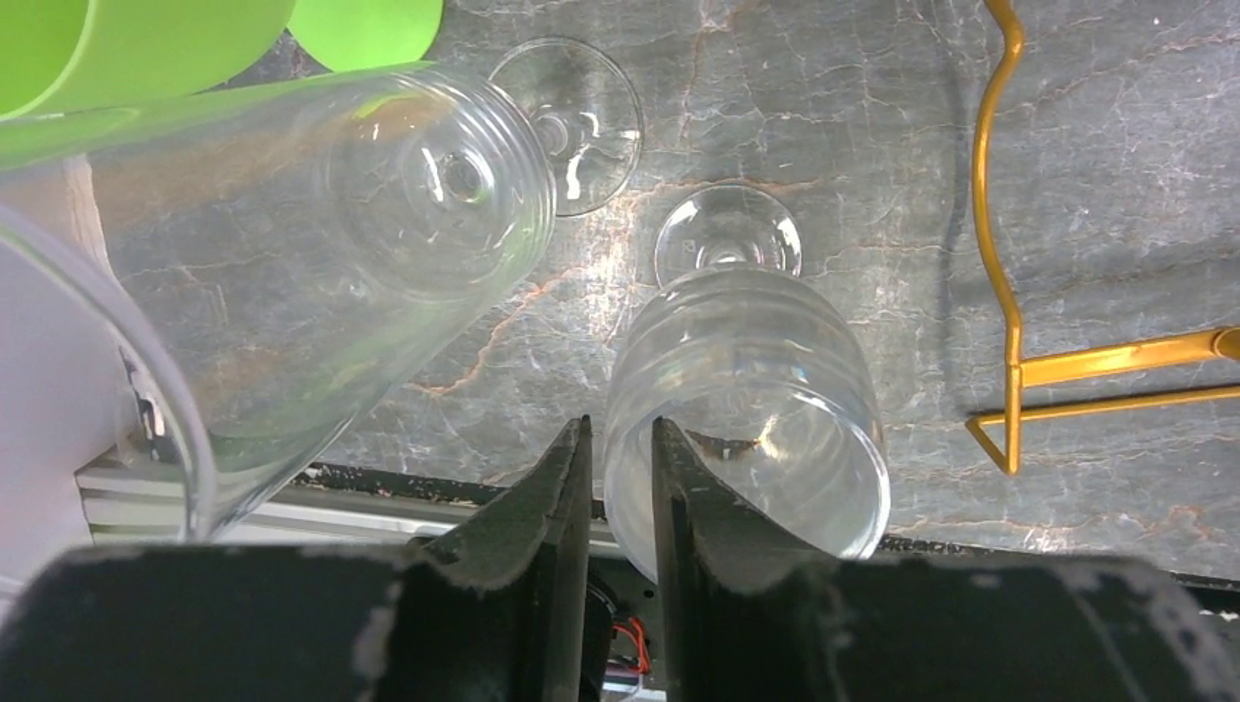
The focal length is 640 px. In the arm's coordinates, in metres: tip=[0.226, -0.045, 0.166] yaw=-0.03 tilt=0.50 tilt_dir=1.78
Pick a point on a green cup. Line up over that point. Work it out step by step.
Green cup: pixel (92, 51)
Going straight down, the gripper lands at: (667, 262)
Gap right in the picture ~ -0.101 m
Gap up in the picture ~ 0.082 m
Picture right, in the arm's axes = (cos(yaw), sin(yaw)) = (cos(-0.03), sin(-0.03)) = (1.000, -0.030)
Picture up, in the arm's axes = (-sin(yaw), cos(yaw)) = (0.030, 1.000)
Move = gap right * picture right + gap up * picture up = -0.101 * (1.000, -0.030) + 0.082 * (0.030, 1.000) = (-0.099, 0.085) m
New position = tip + move = (0.226, -0.045) + (-0.099, 0.085) = (0.127, 0.040) m
Length of the move = sqrt((-0.099)**2 + 0.085**2) = 0.130 m
Already lined up (within 0.02 m)? 0.130 >= 0.02, so no
